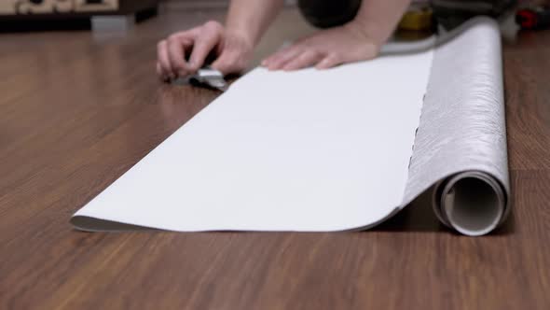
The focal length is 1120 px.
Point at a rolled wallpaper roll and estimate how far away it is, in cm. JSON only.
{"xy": [332, 148], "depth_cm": 169.8}
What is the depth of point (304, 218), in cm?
149.9
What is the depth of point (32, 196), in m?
1.613
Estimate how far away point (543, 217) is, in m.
1.522
